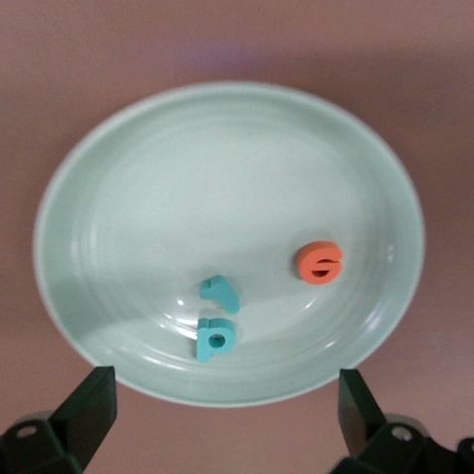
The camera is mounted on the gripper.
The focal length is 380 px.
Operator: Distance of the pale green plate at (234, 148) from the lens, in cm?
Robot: 18.7 centimetres
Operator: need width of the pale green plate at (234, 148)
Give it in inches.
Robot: 7.6 inches
